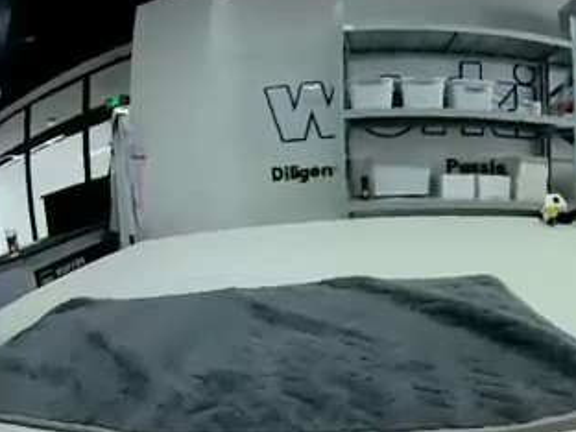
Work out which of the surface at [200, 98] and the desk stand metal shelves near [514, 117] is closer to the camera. Out of the surface at [200, 98] and the desk stand metal shelves near [514, 117], closest to the camera is the desk stand metal shelves near [514, 117].
